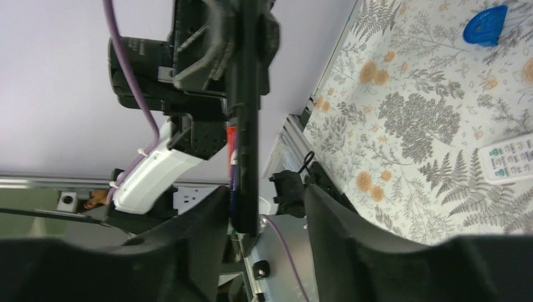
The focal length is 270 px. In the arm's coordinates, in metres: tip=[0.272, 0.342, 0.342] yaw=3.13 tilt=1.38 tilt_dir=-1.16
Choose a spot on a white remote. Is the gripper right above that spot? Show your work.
White remote: at (506, 156)
Spot straight below the gripper: right of the image
Offset right in the image ≈ -0.021 m
Offset up in the image ≈ 0.051 m
Image right, in the arm's axes = (cos(yaw), sin(yaw)) = (cos(3.13), sin(3.13)) = (-1.000, 0.012)
Image up, in the arm's axes = (-sin(yaw), cos(yaw)) = (-0.012, -1.000)
Move = offset right * image right + offset up * image up = -0.021 * (-1.000, 0.012) + 0.051 * (-0.012, -1.000) = (0.020, -0.051) m
Goal = tip + move = (0.272, 0.342) + (0.020, -0.051) = (0.292, 0.291) m
Distance to move = sqrt(0.020^2 + (-0.051)^2) = 0.055 m
Lined up (within 0.02 m)? 0.055 >= 0.02, so no
